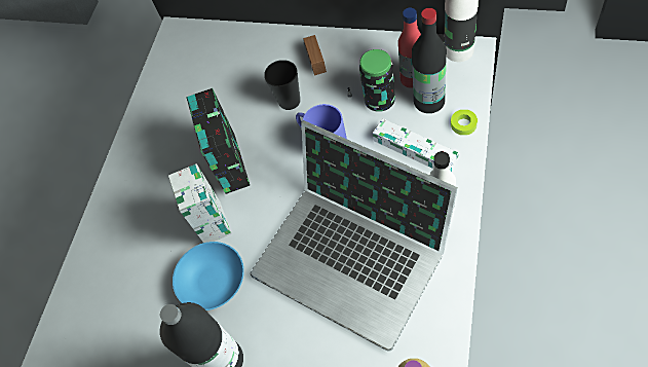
The laptop at (358, 237) appears at a camera distance of 4.6 feet.
Point (330, 177) is at a depth of 4.6 feet.
The estimated distance from the box at (218, 141) to point (160, 149) is 1.0 feet.
The distance from the camera to the bowl at (208, 274) comes out to 4.7 feet.
